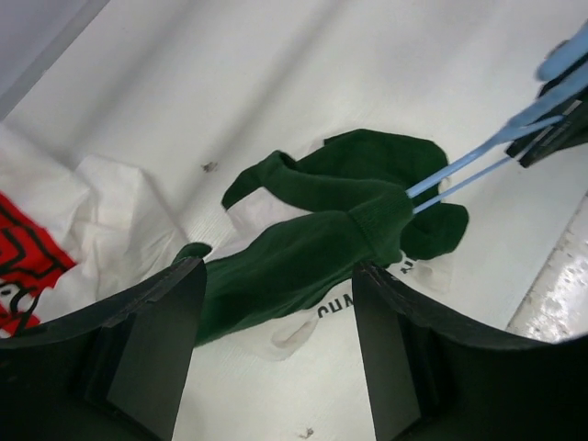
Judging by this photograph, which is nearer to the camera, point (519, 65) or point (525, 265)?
point (525, 265)

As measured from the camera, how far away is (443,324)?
0.259ft

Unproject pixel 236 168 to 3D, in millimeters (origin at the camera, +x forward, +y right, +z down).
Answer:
(475, -71, -76)

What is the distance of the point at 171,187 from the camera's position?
469mm

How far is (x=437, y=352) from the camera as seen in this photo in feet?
0.212

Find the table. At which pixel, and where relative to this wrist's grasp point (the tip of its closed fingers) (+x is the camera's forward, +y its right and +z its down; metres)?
(231,83), offset (0.340, -0.076, -0.212)

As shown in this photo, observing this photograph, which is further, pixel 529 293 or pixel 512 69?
pixel 512 69

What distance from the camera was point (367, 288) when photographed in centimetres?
12.2

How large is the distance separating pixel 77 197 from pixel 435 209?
1.366 feet

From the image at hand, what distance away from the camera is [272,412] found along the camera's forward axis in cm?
44.1

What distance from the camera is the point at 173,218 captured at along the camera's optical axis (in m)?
0.464

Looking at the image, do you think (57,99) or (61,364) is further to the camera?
(57,99)

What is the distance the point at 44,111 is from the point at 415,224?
49.9 centimetres

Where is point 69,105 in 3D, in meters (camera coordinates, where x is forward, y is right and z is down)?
(0.477, -0.297, -0.162)

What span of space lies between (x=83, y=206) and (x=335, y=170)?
0.997 ft

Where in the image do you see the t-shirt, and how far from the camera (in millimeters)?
(303, 249), 178 millimeters

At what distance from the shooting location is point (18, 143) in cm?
42.2

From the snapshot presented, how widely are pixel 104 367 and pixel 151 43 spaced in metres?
0.529

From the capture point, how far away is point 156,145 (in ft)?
1.558
